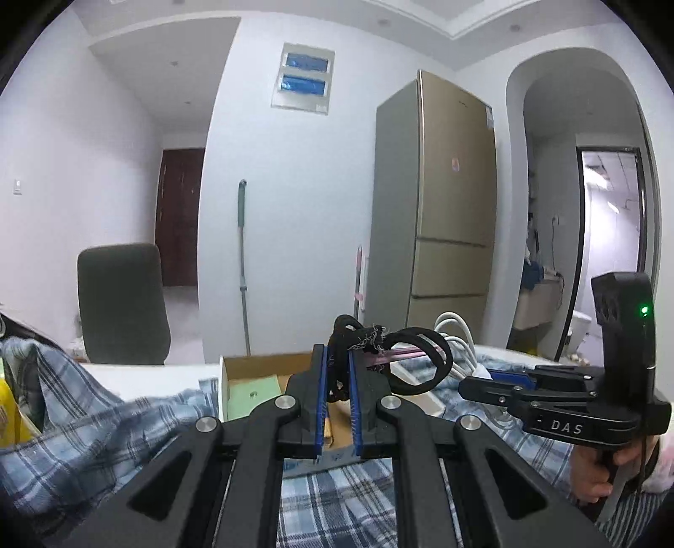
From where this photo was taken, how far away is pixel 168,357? 170.9 centimetres
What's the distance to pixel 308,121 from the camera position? 123.5 centimetres
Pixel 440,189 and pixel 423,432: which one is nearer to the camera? pixel 423,432
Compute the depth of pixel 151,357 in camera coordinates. 85.4 centimetres
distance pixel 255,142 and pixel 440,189 95.6 centimetres
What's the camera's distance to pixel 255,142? 117.6 centimetres
